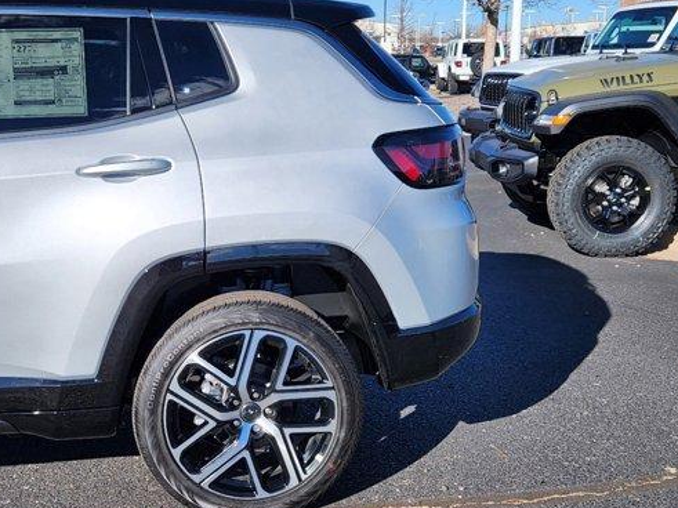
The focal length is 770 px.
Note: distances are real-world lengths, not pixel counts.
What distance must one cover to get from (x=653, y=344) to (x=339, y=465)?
2553 millimetres

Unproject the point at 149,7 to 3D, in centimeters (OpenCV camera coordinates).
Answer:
(-66, -86, 269)

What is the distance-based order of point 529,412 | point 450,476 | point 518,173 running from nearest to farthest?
point 450,476, point 529,412, point 518,173

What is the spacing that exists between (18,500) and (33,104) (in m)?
1.50

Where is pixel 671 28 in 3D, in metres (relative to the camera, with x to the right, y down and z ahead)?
(3.33, -2.26, 7.85)

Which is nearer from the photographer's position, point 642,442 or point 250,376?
point 250,376

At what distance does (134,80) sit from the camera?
8.73ft

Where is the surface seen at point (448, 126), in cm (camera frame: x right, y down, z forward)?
(41, -48, 295)

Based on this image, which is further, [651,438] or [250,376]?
[651,438]

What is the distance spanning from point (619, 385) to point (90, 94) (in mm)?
2929

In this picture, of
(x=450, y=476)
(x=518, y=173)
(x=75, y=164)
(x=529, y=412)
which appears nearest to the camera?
(x=75, y=164)

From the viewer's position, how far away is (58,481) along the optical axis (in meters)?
3.06

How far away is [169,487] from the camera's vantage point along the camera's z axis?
2.72 metres

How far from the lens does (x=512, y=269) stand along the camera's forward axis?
6148mm

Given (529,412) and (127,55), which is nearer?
(127,55)

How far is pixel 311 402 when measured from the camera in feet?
9.54

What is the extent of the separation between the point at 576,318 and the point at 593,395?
47.7 inches

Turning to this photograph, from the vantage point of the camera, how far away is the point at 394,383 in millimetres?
2923

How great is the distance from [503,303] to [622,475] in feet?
7.37

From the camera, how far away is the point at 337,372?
274 cm

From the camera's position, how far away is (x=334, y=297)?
3011 millimetres

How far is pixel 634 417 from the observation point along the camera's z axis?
3.65 metres

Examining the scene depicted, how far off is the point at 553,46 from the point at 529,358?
60.9 feet
